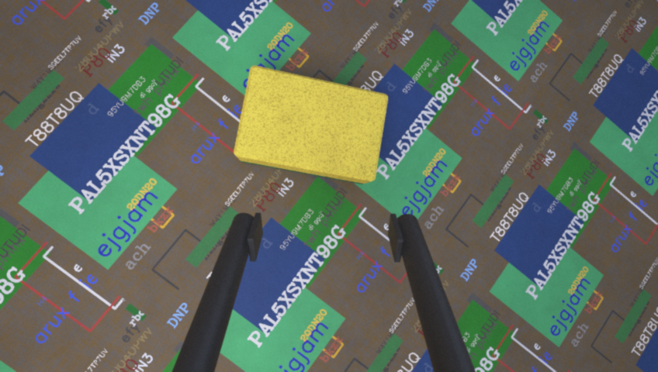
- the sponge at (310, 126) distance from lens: 22.7 cm
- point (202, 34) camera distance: 25.3 cm
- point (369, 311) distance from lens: 25.5 cm
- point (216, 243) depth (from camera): 24.4 cm
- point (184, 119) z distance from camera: 24.7 cm
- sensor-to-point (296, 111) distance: 22.6 cm
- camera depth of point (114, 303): 23.3 cm
